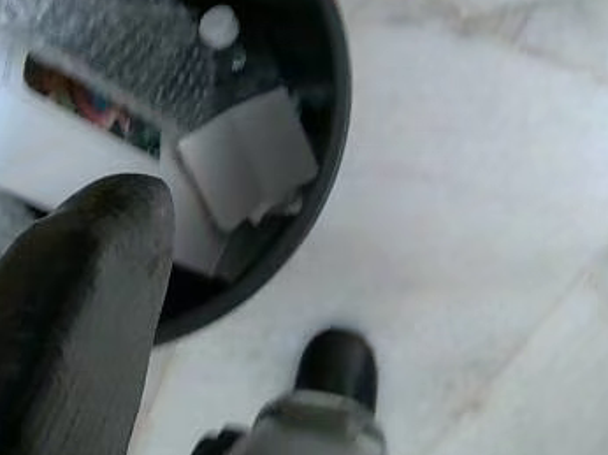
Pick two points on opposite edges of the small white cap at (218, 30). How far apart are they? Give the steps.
Physical size ≈ 3.3 cm
Edges: (218, 6), (218, 50)
Apparent size = 50 - 6 = 44 px
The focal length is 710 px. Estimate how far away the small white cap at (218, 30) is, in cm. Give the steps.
Distance = focal length · physical size / apparent size = 710 · 3.3 / 44 = 53.2 cm
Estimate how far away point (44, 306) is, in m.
0.063
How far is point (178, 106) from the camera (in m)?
0.547
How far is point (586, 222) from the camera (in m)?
0.637
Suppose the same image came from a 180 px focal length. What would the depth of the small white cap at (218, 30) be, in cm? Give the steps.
Distance = focal length · physical size / apparent size = 180 · 3.3 / 44 = 13.5 cm
